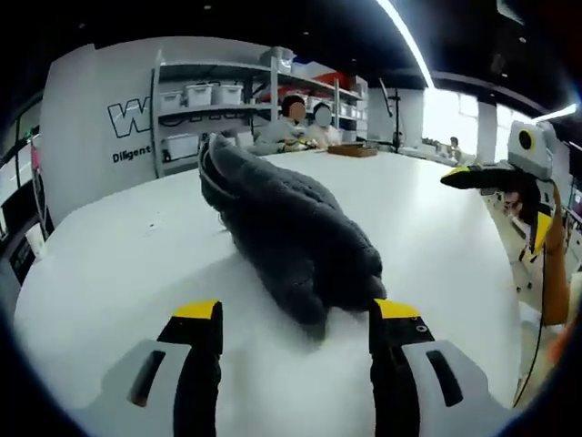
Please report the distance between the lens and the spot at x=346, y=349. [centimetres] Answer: 12.4
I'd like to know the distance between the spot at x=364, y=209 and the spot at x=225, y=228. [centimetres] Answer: 26.7
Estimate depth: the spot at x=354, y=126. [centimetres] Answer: 402.0
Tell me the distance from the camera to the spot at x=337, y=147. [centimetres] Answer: 119.3
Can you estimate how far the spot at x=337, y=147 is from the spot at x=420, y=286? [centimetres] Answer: 116.1
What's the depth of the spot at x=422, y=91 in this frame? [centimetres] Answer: 362.8
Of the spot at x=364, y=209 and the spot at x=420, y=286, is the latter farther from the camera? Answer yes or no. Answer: No
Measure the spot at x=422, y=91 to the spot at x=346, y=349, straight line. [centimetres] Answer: 615.3
